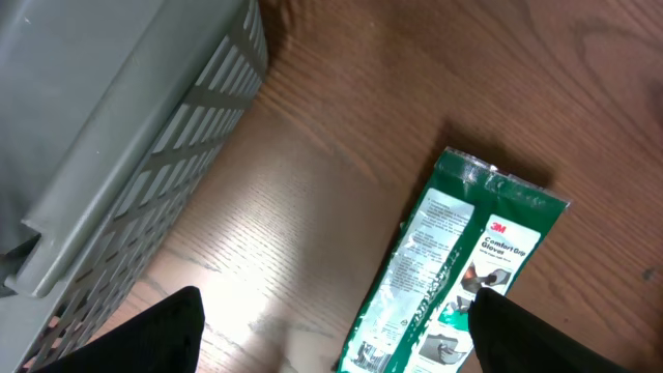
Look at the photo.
**Question:** how far the spot at pixel (478, 119) from the spot at pixel (512, 98)
[A] 43 millimeters [B] 180 millimeters [C] 88 millimeters
**Answer:** A

**Question:** How far does the spot at pixel (89, 105) lie from the point of view of this shot?
[A] 111 millimeters [B] 360 millimeters [C] 200 millimeters
**Answer:** B

**Question:** depth of the spot at pixel (524, 261)
[A] 352 millimeters [B] 669 millimeters
**Answer:** A

**Question:** does the spot at pixel (638, 249) sit further than 290 millimeters away from the lens
[A] No [B] Yes
**Answer:** B

**Question:** Between the spot at pixel (524, 261) and the spot at pixel (89, 105), what's the distance?
[A] 1453 millimeters [B] 494 millimeters [C] 848 millimeters [D] 2491 millimeters
**Answer:** B

**Question:** Depth of the spot at pixel (282, 196) from the viewer?
[A] 375 millimeters [B] 170 millimeters
**Answer:** A

